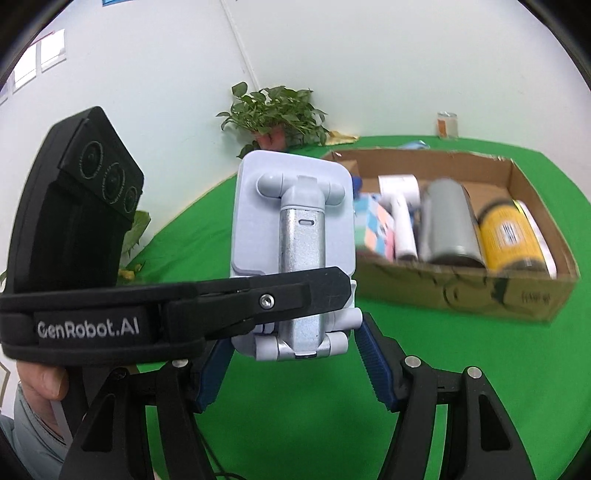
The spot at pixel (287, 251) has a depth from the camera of ninety-four millimetres.
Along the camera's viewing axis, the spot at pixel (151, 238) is six hundred fifty millimetres out.
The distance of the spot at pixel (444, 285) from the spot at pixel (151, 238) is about seven hundred eighty-seven millimetres.
